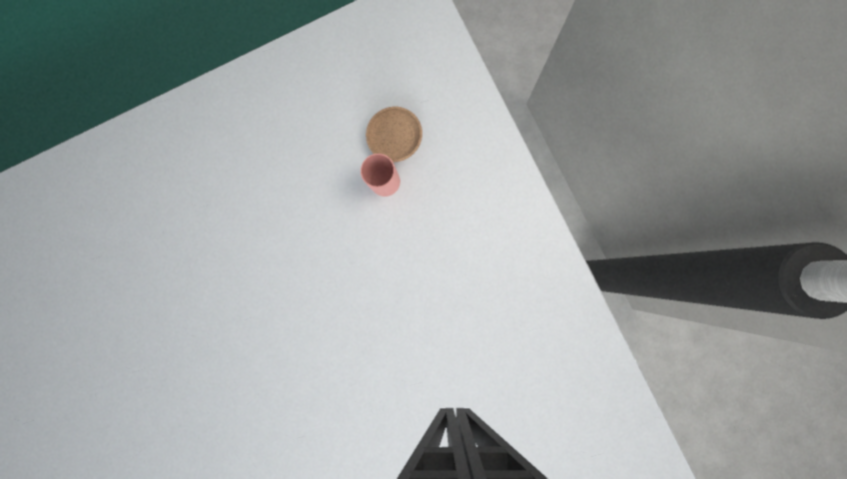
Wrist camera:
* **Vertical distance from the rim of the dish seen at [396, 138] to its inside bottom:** 0.9 cm
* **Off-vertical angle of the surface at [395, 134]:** 90°
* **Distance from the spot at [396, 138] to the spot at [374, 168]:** 5.3 cm
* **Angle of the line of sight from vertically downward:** 6°
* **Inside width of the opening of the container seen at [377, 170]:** 3.8 cm
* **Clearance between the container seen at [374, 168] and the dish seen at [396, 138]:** 0.4 cm
